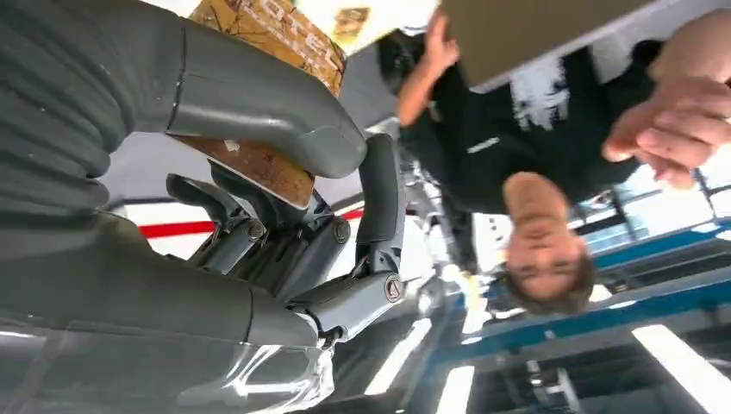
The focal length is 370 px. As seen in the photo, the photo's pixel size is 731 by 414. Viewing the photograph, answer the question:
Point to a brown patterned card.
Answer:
[268, 44]

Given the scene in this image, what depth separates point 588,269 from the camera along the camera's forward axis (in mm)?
744

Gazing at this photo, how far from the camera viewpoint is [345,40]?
22.18 inches

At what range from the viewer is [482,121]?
0.902 meters

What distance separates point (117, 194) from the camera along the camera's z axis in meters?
1.872

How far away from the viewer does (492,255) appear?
1.870 m

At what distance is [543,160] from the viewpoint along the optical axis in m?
0.857

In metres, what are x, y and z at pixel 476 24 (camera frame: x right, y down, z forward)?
(0.082, -0.138, 0.275)

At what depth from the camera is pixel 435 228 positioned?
1.897 metres

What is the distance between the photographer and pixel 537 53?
0.250 m
